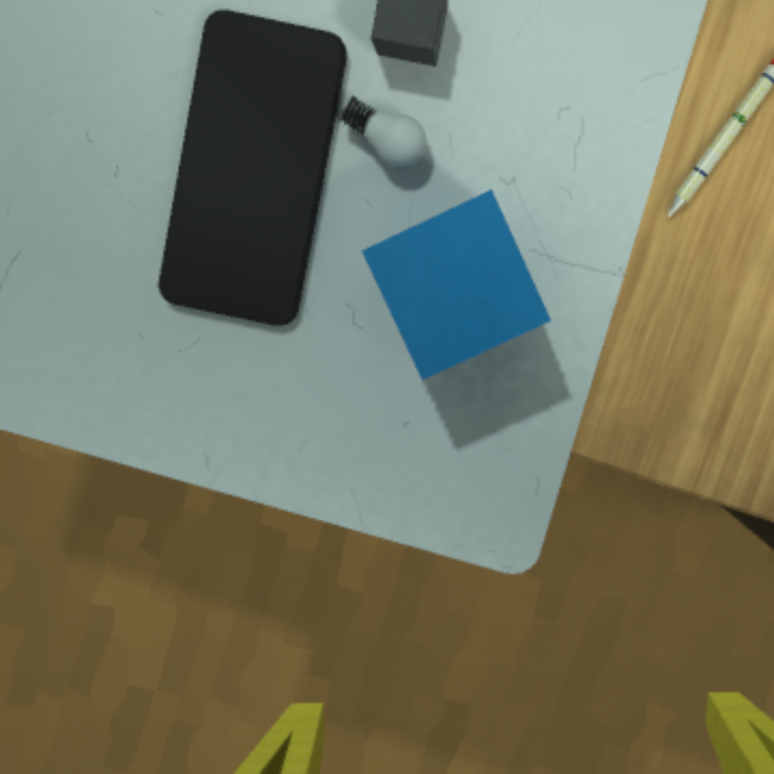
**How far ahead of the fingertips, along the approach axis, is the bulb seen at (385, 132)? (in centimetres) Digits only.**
33.4

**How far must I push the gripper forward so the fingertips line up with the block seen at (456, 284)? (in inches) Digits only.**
11.1

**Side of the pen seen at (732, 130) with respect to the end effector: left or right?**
right

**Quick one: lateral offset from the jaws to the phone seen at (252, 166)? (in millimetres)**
left by 97

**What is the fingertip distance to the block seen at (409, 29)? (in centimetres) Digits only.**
35.5

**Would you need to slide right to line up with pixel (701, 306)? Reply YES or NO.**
YES.

